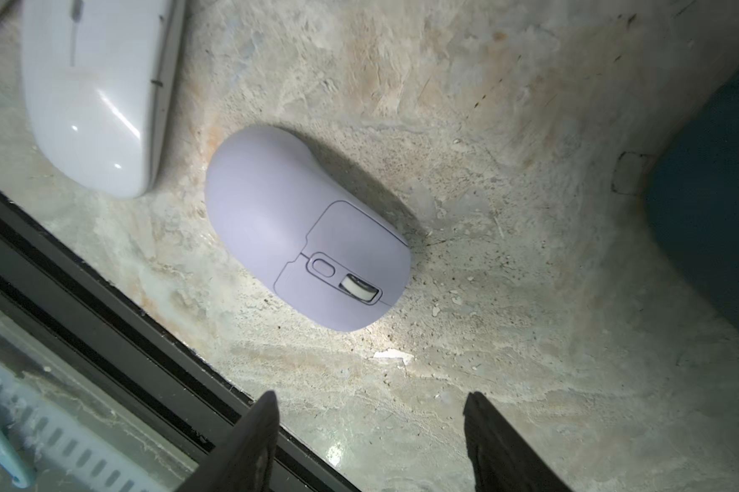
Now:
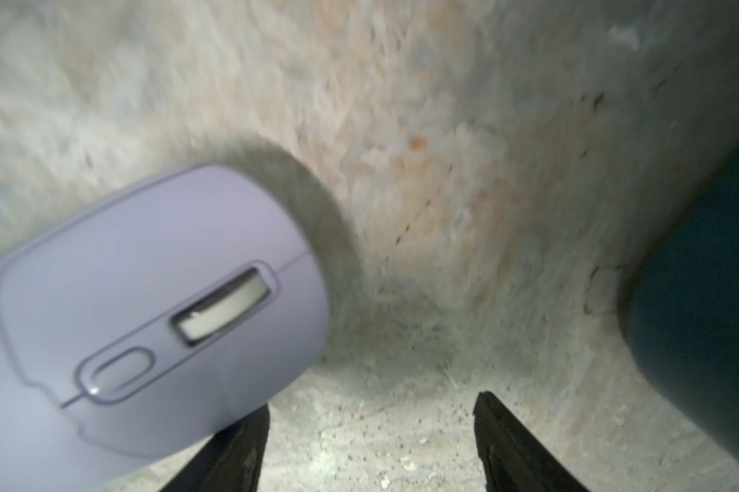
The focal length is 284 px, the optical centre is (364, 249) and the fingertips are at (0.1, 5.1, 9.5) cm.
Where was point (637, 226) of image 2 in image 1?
[659, 122]
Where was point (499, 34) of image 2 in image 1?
out of view
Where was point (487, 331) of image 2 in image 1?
[531, 190]
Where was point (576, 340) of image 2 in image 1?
[603, 215]
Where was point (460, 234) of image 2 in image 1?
[520, 107]
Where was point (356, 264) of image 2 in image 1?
[446, 118]
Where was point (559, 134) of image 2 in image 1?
[600, 41]
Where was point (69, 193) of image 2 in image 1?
[291, 44]
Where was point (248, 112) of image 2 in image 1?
[399, 6]
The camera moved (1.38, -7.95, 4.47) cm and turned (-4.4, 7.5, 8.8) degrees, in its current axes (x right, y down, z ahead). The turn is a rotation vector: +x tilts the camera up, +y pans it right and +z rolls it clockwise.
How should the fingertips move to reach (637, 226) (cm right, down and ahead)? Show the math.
Match in image 1: (659, 122)
Lens distortion: small
With the camera's turn undone = (659, 122) rotated by (4.4, -7.5, -8.8) degrees = (579, 73)
Disparity in y = 73 − 226 = -153 px
Pixels from centre = 73 − 249 = -176 px
Depth = (focal length × move down − pixels from centre × move ahead) / disparity = (284 × (-7.95) − (-176) × 4.47) / (-153) = (-2257.8 − (-786.72)) / (-153) = -1471.08 / (-153) = 9.6 cm
Right of the camera = (x − centre x) × depth / focal length = (637 − 364) × 9.6 / 284 = 9.2 cm
Down from the camera = (y − centre y) × depth / focal length = (226 − 249) × 9.6 / 284 = -0.8 cm
Offset = (right, down, depth) − fingertips = (9.2, -0.8, 9.6) − (0.1, 5.1, 9.5) = (9.1, -5.9, 0.1) cm
If I closed now, would that point be between the fingertips? no
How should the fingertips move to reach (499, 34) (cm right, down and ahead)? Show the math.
Match in image 1: out of view, so can't triangulate
Depth by eye ≈ 8.0 cm
Right of the camera ≈ 3.8 cm
Down from the camera ≈ -5.7 cm
Offset = (right, down, depth) − fingertips = (3.8, -5.7, 8.0) − (0.1, 5.1, 9.5) = (3.7, -10.8, -1.5) cm
If I closed now, would that point be between the fingertips? no
